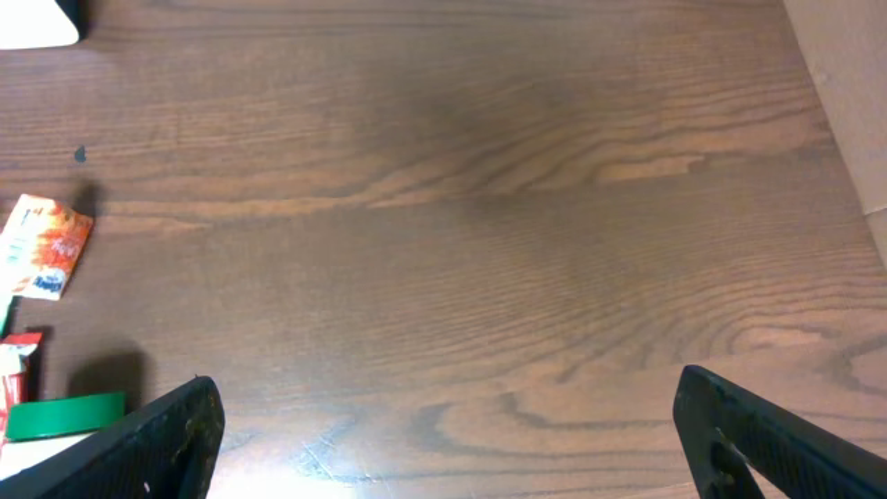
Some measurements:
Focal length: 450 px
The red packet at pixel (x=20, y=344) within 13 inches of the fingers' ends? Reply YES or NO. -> NO.
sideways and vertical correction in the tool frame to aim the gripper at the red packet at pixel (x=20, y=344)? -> 13.1 inches left, 5.7 inches down.
